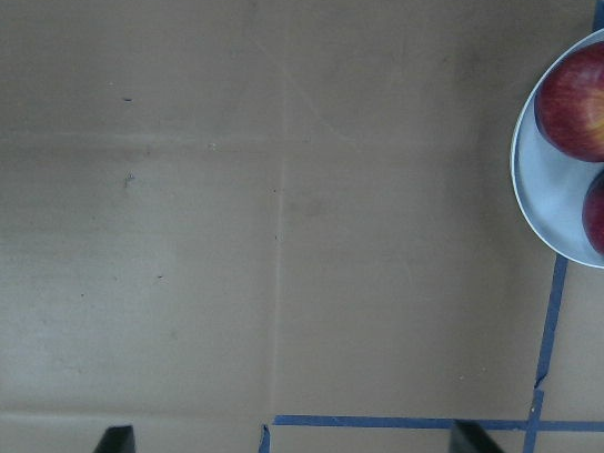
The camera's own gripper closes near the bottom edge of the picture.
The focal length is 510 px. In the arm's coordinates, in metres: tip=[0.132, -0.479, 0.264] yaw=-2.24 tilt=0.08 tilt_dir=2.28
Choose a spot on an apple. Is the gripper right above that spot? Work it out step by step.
Apple: pixel (571, 94)
Where the gripper would land: (271, 265)
Offset right in the picture ≈ 0.194 m
Offset up in the picture ≈ 0.124 m
Picture right, in the arm's axes = (cos(yaw), sin(yaw)) = (cos(-2.24), sin(-2.24)) = (-0.620, -0.784)
Picture up, in the arm's axes = (-sin(yaw), cos(yaw)) = (0.784, -0.620)
Move = offset right × picture right + offset up × picture up = 0.194 × (-0.620, -0.784) + 0.124 × (0.784, -0.620) = (-0.023, -0.229) m
New position = tip + move = (0.132, -0.479) + (-0.023, -0.229) = (0.109, -0.708) m
Length of the move = √((-0.023)² + (-0.229)²) = 0.230 m
Lined up (within 0.02 m)? 0.230 ≥ 0.02, so no
